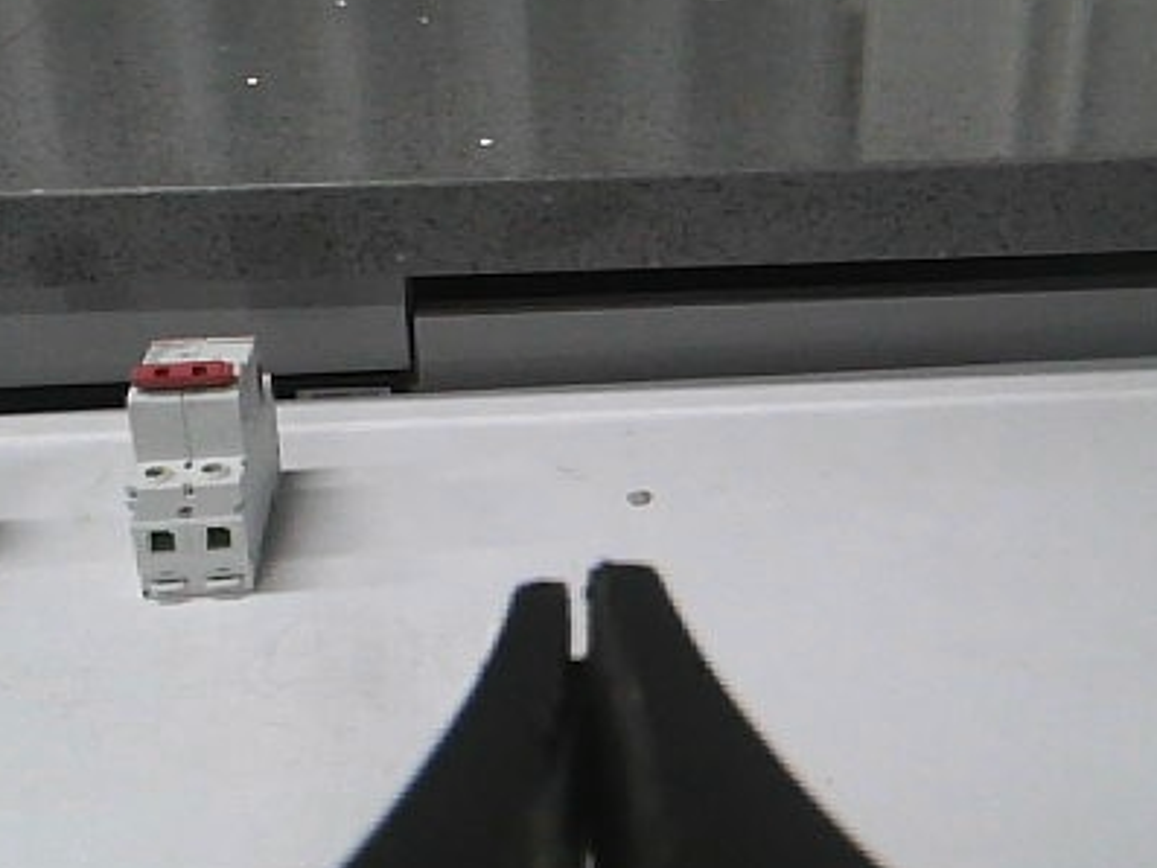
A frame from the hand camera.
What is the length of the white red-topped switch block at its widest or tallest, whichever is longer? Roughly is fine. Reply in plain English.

I'd put the white red-topped switch block at 8 centimeters.

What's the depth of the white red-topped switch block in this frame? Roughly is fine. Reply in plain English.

45 centimeters from the camera.

